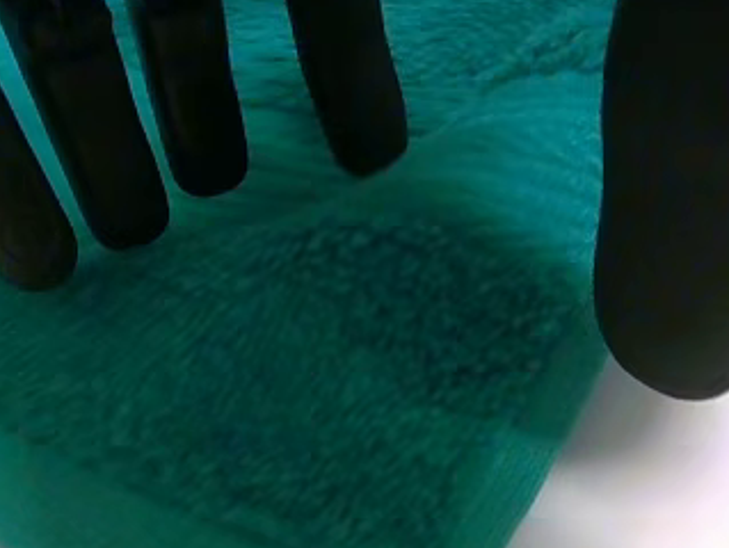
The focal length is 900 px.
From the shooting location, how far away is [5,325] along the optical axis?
178 mm

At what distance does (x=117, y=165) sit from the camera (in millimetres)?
163

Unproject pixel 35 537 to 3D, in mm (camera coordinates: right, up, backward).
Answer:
(-57, -46, -150)

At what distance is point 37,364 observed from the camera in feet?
0.563

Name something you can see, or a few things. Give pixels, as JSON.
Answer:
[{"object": "green towel", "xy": [263, 359]}]

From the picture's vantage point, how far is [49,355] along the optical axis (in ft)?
0.565

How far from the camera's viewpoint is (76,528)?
0.150 meters

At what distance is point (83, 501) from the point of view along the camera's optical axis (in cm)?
15.3

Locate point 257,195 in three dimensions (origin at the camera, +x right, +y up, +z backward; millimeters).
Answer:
(-23, 16, -191)

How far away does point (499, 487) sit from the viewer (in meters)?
0.145

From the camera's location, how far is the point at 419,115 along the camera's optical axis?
198 millimetres
